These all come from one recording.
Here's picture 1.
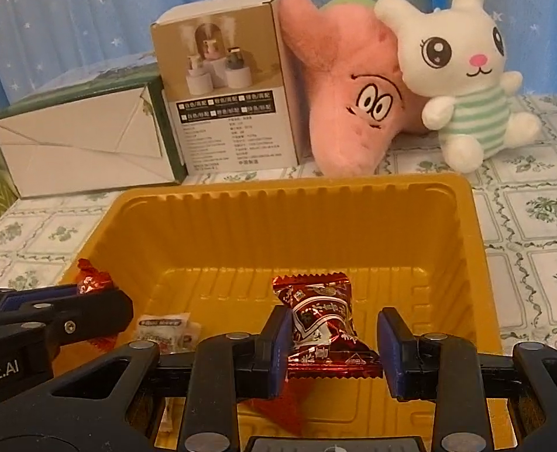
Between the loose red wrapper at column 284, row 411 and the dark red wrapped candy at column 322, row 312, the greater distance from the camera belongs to the loose red wrapper.
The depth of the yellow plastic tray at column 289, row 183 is thirty-one centimetres.
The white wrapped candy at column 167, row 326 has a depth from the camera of twenty-nine centimetres.
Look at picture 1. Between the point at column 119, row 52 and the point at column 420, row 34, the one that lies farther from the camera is the point at column 119, row 52.
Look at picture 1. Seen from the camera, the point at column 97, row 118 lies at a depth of forty-seven centimetres.
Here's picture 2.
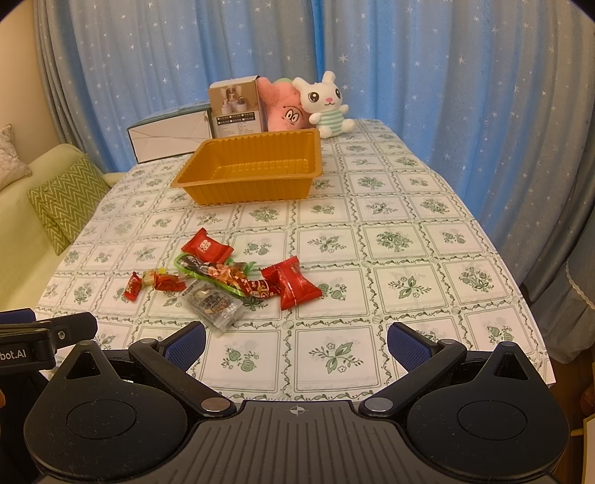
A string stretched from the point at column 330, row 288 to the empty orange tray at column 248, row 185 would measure twenty-four centimetres.
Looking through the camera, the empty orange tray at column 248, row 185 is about forty-seven centimetres away.
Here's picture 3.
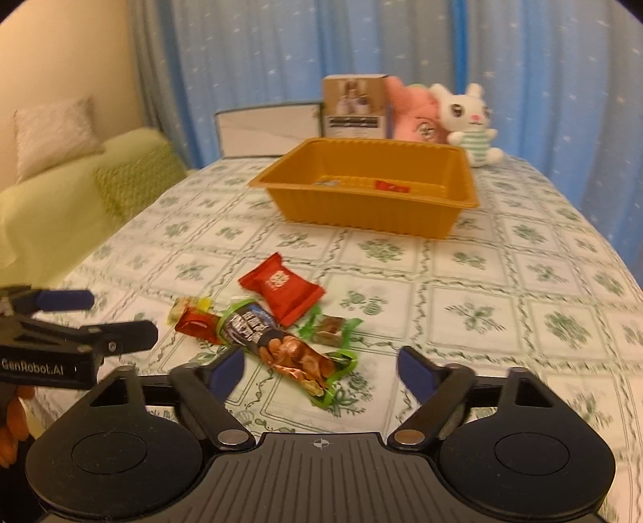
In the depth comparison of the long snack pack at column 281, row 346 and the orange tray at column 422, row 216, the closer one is the long snack pack.
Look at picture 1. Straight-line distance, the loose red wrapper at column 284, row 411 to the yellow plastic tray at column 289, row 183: sixteen centimetres.
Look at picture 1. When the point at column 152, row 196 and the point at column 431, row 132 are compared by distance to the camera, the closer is the point at column 152, row 196.
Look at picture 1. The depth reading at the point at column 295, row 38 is forty-one centimetres.
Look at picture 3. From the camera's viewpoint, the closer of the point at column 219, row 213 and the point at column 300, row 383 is the point at column 300, row 383.
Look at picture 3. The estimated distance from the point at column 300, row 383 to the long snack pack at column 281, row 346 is three centimetres.
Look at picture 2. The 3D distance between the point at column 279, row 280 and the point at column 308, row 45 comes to seventy-nine centimetres.
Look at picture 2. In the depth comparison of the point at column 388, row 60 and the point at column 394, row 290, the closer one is the point at column 394, row 290.
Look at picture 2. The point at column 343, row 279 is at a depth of thirty-five centimetres.
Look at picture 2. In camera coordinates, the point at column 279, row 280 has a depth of thirty-four centimetres.
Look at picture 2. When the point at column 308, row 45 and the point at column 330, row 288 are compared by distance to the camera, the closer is the point at column 330, row 288.
